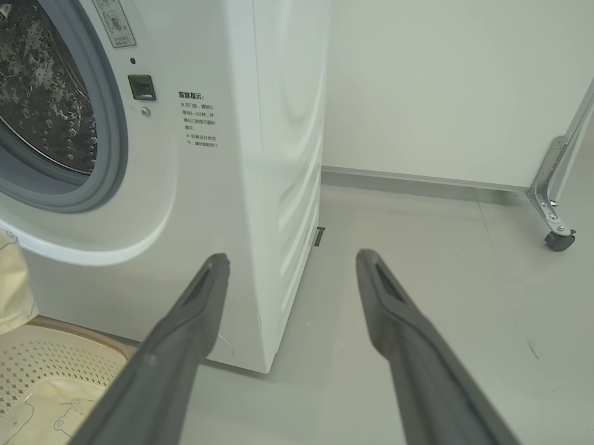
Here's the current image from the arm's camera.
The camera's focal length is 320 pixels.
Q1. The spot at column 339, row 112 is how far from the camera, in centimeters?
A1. 86.0cm

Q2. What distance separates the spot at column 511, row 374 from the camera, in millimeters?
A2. 543mm

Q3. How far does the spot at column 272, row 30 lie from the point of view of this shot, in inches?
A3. 11.3in

